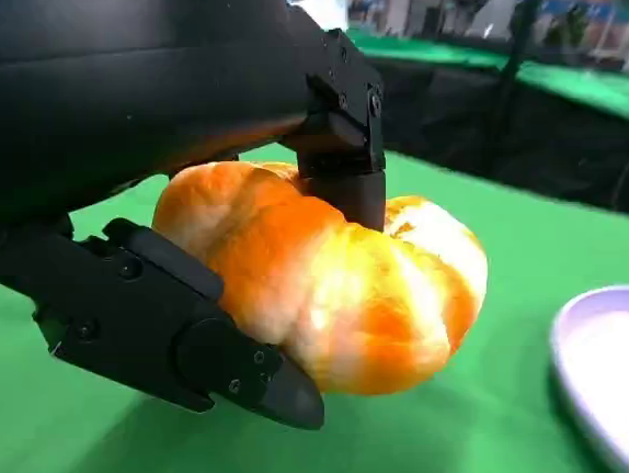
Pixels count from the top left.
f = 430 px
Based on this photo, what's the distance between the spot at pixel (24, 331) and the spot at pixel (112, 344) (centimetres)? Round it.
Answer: 18 cm
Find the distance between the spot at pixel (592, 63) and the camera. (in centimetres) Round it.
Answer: 104 cm
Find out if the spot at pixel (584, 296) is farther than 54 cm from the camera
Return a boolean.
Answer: false
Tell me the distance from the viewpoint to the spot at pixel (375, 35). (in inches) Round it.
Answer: 42 in
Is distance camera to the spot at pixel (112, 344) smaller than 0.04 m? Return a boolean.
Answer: false
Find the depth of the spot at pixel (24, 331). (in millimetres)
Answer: 220 mm
